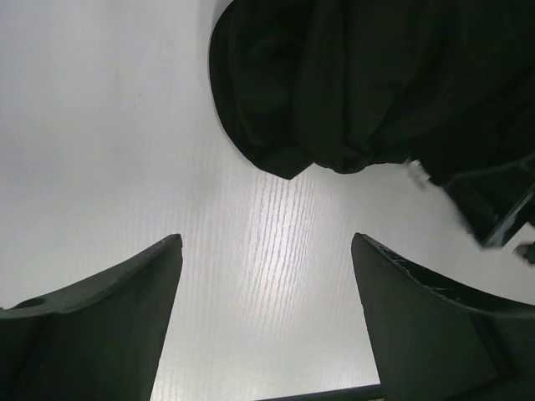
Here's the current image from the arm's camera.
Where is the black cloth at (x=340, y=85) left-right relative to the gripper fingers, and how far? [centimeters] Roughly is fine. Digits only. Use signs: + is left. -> -5
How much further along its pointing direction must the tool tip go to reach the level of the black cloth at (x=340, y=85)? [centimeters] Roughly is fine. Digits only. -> 9
